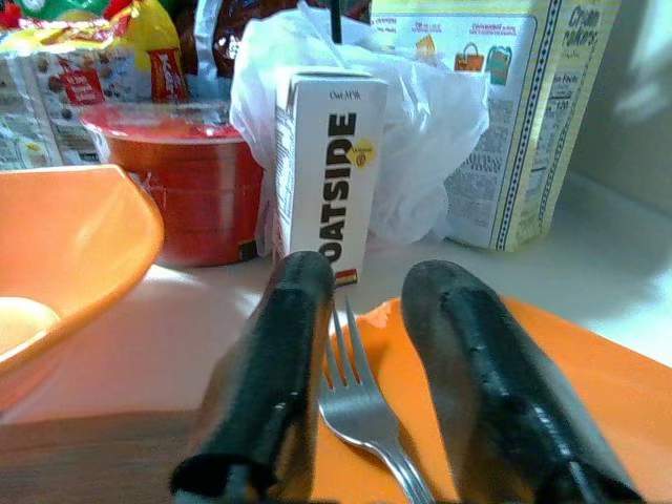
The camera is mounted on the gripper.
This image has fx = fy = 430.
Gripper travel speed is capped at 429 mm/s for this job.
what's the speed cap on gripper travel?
429 mm/s

Is the distance from the camera to the silver fork at pixel column 356, row 394 smaller than the distance from the camera to the Oatside carton at pixel column 328, row 169? Reply YES or NO.
YES

Give me the direct distance from the red tub at pixel column 180, row 179 to the silver fork at pixel column 356, row 394. A rough figure will do.
about 15 centimeters

Quick one: depth of the tall cereal box at pixel column 504, row 105? A rough figure will do.
about 25 centimeters

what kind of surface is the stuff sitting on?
It's all on a light-coloured tabletop or counter, with food packages at the back.

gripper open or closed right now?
open

Estimate how far from the lens the red tub at pixel column 180, row 179 is. A rough figure will do.
about 23 centimeters

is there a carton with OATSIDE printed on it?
Yes, there's a white one standing behind the gripper fingers.

